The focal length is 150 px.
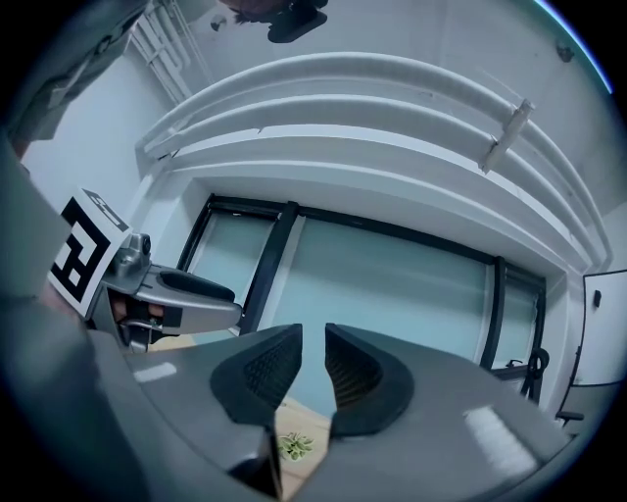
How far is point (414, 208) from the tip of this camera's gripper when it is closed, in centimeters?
81.9

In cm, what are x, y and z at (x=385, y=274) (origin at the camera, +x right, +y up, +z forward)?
(44.6, -14.0, 86.7)

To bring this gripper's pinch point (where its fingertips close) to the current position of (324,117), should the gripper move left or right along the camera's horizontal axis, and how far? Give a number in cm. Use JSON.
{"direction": "right", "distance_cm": 5.6}

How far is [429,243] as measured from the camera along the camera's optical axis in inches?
32.78

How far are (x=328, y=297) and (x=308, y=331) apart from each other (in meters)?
0.250

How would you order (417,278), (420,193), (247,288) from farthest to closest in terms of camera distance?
1. (247,288)
2. (417,278)
3. (420,193)

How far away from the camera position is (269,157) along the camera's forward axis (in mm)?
876

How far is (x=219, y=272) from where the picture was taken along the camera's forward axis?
107.5 centimetres

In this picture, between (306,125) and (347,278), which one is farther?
(347,278)

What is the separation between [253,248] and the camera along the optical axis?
1072mm

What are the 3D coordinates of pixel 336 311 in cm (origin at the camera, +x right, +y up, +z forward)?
(13.7, -36.2, 85.7)

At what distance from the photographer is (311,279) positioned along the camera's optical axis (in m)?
0.944

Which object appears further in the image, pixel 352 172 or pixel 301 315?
pixel 301 315

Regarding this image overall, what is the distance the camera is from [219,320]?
121 millimetres

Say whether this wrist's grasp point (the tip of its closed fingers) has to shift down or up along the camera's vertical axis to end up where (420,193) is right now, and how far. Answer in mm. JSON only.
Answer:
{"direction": "up", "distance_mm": 344}

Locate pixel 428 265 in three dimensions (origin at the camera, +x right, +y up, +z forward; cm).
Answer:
(74.5, -8.9, 82.3)

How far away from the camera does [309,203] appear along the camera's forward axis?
0.980 meters

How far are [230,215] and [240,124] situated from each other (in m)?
0.770

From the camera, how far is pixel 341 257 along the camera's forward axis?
95.0cm

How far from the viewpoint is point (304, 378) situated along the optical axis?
0.760 meters

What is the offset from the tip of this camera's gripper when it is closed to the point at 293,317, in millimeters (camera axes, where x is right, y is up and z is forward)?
(-123, -365, 788)

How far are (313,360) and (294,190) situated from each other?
105.3cm

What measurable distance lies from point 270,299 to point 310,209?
675mm

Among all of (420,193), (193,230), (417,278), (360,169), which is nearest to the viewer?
(420,193)

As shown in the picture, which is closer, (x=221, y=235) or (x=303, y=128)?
(x=303, y=128)

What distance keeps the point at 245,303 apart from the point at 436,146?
1400mm

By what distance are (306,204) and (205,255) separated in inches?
39.08
